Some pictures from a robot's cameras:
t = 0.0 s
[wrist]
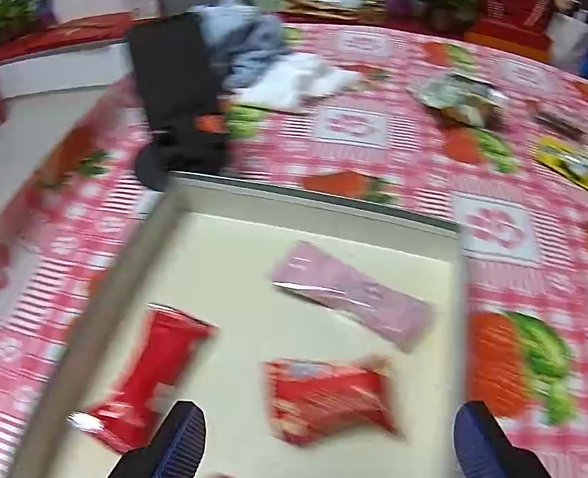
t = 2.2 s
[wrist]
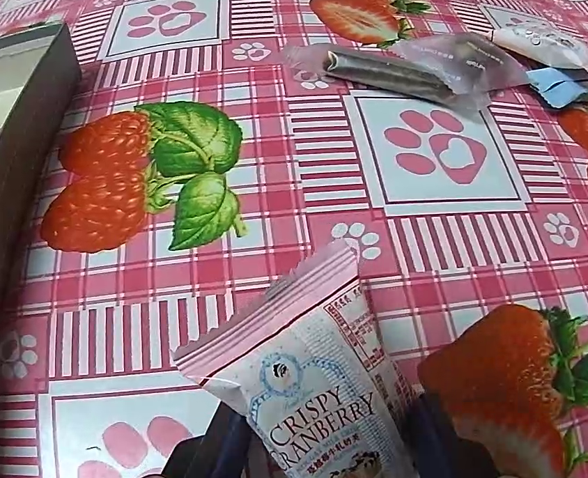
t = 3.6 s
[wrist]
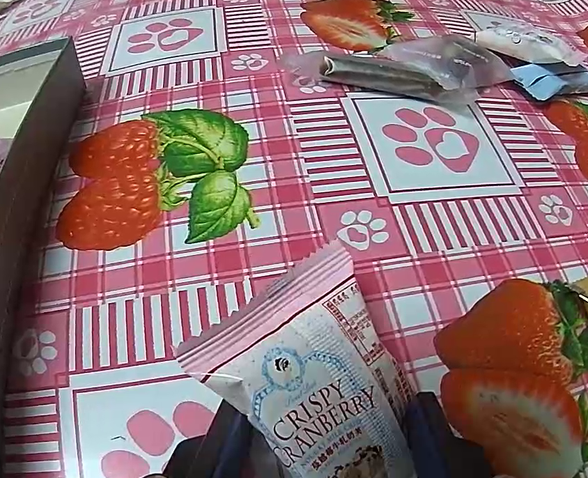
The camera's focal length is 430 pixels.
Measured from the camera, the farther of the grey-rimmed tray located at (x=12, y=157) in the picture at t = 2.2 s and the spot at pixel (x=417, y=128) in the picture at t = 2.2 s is the spot at pixel (x=417, y=128) in the picture at t = 2.2 s.
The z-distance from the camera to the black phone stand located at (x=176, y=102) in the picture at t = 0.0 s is 30.5 cm.
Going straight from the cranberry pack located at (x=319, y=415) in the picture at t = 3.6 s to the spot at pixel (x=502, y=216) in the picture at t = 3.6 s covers 12.2 cm.
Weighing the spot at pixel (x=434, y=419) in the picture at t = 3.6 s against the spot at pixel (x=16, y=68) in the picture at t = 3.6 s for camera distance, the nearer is the spot at pixel (x=434, y=419) in the picture at t = 3.6 s.
